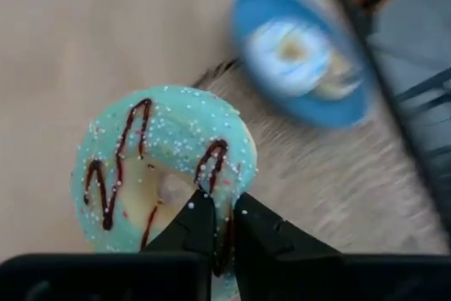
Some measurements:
- need width of the donut at [286, 49]
- 0.078 m
- What's the range from the camera to the donut at [286, 49]?
- 0.267 m
